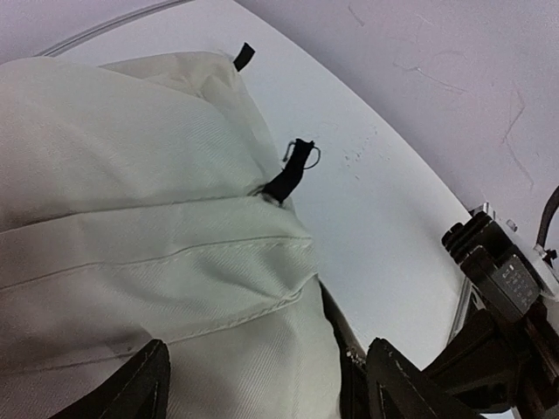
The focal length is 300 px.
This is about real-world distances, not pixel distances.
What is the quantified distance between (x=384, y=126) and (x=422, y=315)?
331mm

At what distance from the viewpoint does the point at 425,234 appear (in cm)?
43.1

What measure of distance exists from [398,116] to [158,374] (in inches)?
22.29

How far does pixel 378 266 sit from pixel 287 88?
29.7cm

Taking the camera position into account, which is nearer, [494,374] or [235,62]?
[494,374]

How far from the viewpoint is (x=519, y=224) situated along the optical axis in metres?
0.476

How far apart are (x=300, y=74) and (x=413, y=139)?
253mm

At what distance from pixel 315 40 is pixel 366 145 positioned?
241 mm

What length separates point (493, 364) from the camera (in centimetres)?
11.0

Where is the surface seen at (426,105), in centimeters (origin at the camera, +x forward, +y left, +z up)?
(47.0, -28.1, 18.0)

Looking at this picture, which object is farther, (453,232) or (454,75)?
(454,75)

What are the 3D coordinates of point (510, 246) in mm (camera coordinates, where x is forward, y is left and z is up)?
(86, -89, -16)

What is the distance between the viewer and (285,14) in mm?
509

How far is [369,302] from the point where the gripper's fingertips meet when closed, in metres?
0.283

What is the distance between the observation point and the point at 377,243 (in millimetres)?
383

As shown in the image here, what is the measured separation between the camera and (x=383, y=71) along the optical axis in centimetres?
48.1

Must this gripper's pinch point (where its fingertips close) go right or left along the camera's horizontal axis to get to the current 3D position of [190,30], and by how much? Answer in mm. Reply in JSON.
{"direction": "left", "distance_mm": 134}

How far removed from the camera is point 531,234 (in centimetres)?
46.7

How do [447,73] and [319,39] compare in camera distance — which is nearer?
[447,73]

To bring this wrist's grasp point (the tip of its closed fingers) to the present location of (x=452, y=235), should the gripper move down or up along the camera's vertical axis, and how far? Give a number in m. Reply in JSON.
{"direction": "up", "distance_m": 0.038}

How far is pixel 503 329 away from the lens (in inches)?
4.65

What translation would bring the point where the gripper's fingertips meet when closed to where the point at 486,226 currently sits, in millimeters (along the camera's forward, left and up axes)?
(4, -86, 43)

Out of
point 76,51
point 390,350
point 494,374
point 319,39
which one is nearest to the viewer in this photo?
point 390,350

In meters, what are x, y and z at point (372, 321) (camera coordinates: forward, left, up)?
(0.330, -0.123, -0.143)

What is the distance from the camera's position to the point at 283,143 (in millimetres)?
390

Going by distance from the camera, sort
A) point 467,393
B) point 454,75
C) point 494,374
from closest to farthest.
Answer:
point 494,374 < point 467,393 < point 454,75

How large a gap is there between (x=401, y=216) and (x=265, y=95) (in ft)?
0.892
